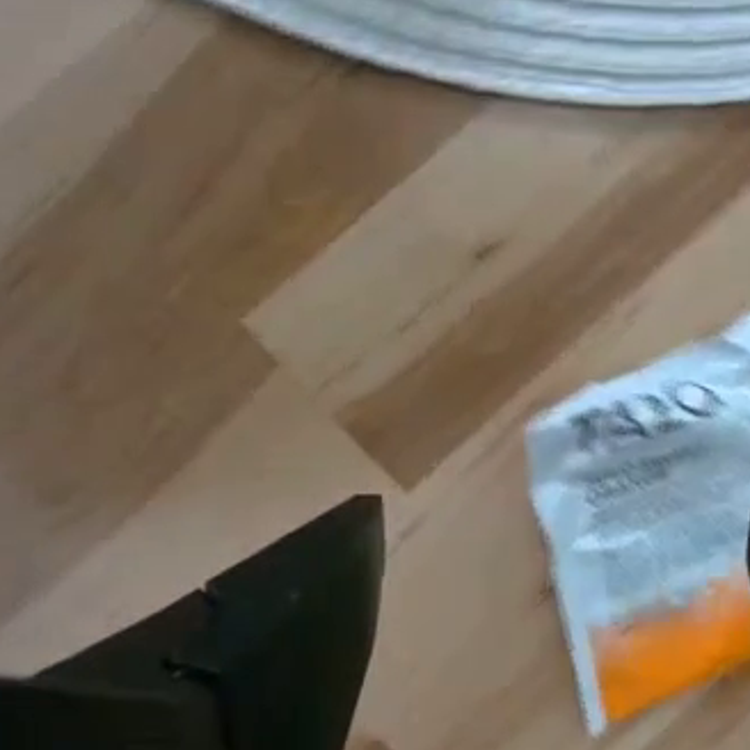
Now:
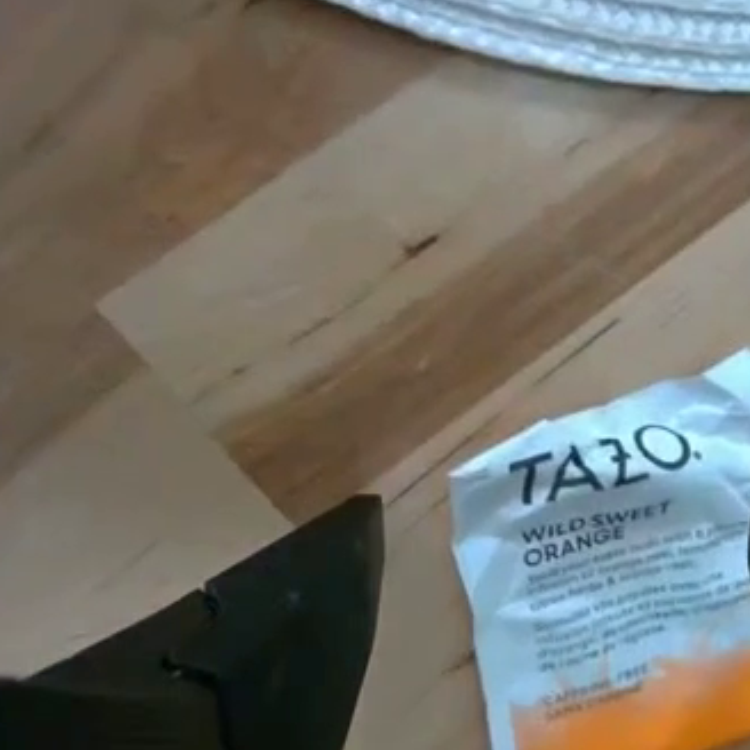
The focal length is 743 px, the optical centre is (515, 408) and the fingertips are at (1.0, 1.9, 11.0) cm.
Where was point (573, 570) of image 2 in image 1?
[628, 507]
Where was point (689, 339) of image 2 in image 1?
[706, 307]
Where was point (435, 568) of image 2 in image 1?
[517, 511]
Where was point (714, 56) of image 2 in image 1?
[706, 75]
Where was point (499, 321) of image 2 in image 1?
[551, 306]
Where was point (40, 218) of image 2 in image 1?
[198, 259]
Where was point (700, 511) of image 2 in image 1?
[731, 450]
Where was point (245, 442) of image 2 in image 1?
[359, 420]
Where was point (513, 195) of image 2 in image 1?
[554, 204]
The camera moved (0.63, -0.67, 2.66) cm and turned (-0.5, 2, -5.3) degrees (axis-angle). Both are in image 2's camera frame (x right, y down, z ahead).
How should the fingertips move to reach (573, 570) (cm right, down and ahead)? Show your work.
Same point in image 1: (628, 507)
Lens distortion: small
Corrected for the turn = (628, 507) rotated by (0.5, -2, 5.3) degrees = (592, 509)
Parallax in y = 509 - 570 = -61 px
Pixels from centre = 509 - 408 = 101 px
Depth = (focal length * move down - pixels from centre * move ahead) / parallax = (743 * (-0.67) - 101 * 2.66) / (-61) = (-497.81 - 268.66) / (-61) = -766.47 / (-61) = 12.6 cm
Right of the camera = (x - centre x) * depth / focal length = (573 - 515) * 12.6 / 743 = 1.0 cm
Down from the camera = (y - centre y) * depth / focal length = (570 - 408) * 12.6 / 743 = 2.7 cm
From the fingertips = (right, down, depth) - fingertips = (1.0, 2.7, 12.6) - (1.0, 1.9, 11.0) = (0.0, 0.8, 1.6) cm
Between the fingers? maybe
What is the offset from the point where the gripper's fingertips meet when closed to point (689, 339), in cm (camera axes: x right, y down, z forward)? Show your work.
Same point in image 1: (706, 307)
Lens distortion: small
Corrected for the turn = (706, 307) rotated by (0.5, -2, 5.3) degrees = (688, 318)
Parallax in y = 318 - 339 = -21 px
Pixels from centre = 318 - 408 = -90 px
Depth = (focal length * move down - pixels from centre * move ahead) / parallax = (743 * (-0.67) - (-90) * 2.66) / (-21) = (-497.81 - (-239.4)) / (-21) = -258.41 / (-21) = 12.3 cm
Right of the camera = (x - centre x) * depth / focal length = (689 - 515) * 12.3 / 743 = 2.9 cm
Down from the camera = (y - centre y) * depth / focal length = (339 - 408) * 12.3 / 743 = -1.1 cm
From the fingertips = (right, down, depth) - fingertips = (2.9, -1.1, 12.3) - (1.0, 1.9, 11.0) = (1.9, -3.0, 1.3) cm
Between the fingers? no
